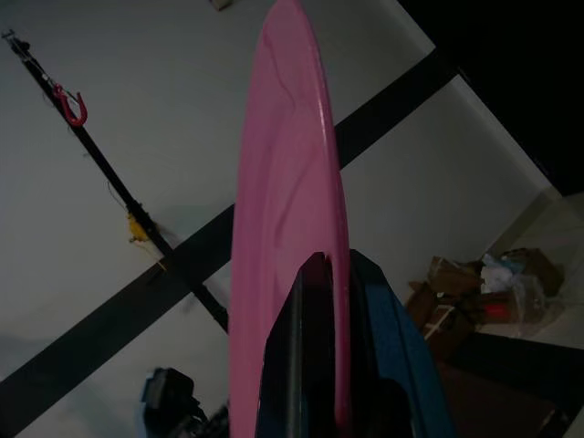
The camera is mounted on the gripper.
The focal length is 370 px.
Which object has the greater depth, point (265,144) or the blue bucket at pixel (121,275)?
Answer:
I can't answer that: there isn't a blue bucket in the photo.
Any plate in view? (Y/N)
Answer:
Y
